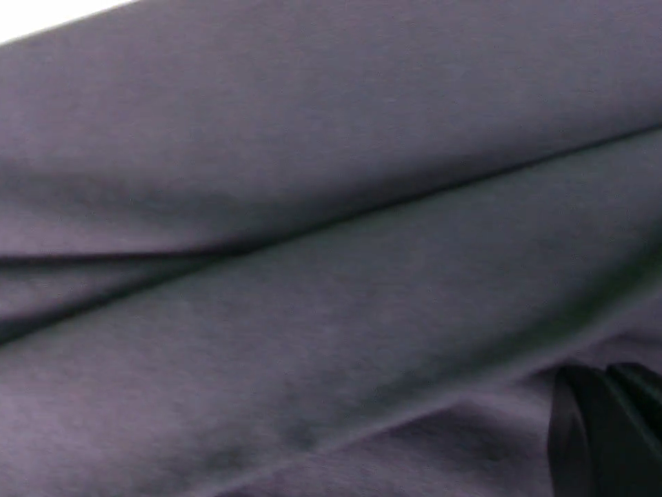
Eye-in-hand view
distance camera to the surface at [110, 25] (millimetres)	109
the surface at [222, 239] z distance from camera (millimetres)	117
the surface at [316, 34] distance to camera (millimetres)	108
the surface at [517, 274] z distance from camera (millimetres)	111
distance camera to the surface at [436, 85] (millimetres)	110
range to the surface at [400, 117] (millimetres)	111
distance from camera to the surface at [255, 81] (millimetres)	110
